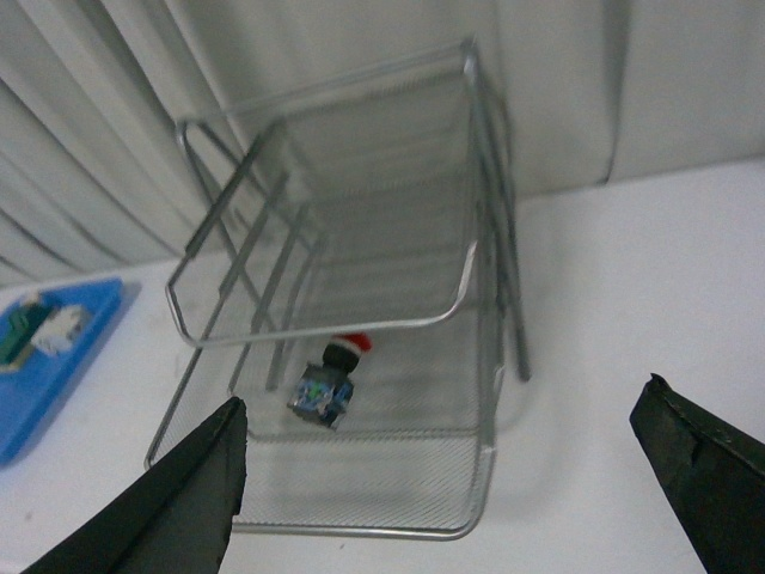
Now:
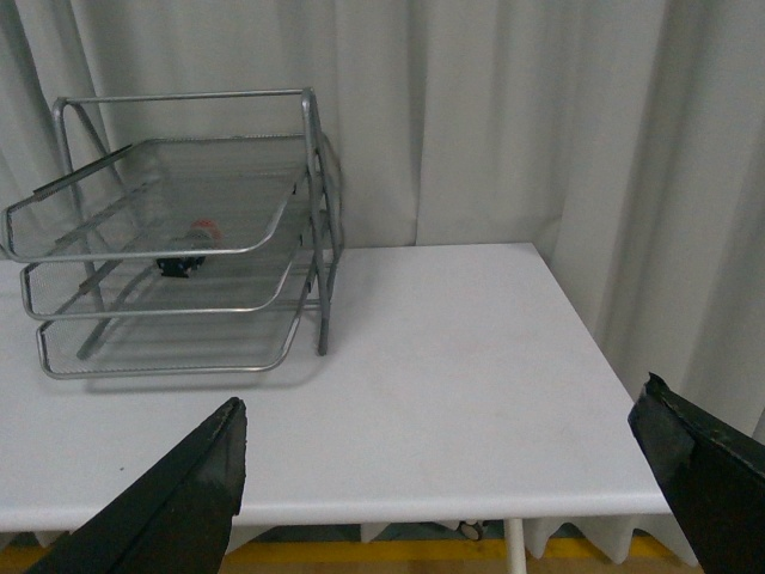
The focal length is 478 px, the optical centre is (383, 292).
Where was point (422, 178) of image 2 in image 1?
[622, 102]
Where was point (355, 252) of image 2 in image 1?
[531, 206]
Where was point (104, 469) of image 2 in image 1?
[326, 544]
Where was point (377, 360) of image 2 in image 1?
[597, 385]
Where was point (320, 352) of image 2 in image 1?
[523, 377]
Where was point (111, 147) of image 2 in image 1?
[241, 147]
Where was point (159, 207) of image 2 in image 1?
[303, 198]
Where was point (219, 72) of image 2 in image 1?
[340, 29]
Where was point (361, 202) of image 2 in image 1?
[536, 146]
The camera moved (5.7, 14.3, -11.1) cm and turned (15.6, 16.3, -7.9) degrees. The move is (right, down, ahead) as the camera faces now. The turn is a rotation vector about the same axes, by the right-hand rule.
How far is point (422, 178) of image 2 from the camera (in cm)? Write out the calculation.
Match in image 1: (622, 102)
Lens distortion: small
Without the rotation = (622, 102) rotated by (-15.6, -16.3, 7.9) degrees = (473, 272)
Parallax in y = 272 - 178 = 94 px
Pixels from centre = 272 - 292 = -20 px
Depth = (focal length · move down - pixels from centre · move ahead) / parallax = (478 · 14.3 - (-20) · (-11.1)) / 94 = (6835.4 - 222) / 94 = 6613.4 / 94 = 70.4 cm
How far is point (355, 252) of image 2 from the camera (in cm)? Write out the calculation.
Match in image 1: (531, 206)
Lens distortion: small
Without the rotation = (531, 206) rotated by (-15.6, -16.3, 7.9) degrees = (391, 349)
Parallax in y = 349 - 252 = 97 px
Pixels from centre = 349 - 292 = 57 px
Depth = (focal length · move down - pixels from centre · move ahead) / parallax = (478 · 14.3 - 57 · (-11.1)) / 97 = (6835.4 - (-632.7)) / 97 = 7468.1 / 97 = 77.0 cm
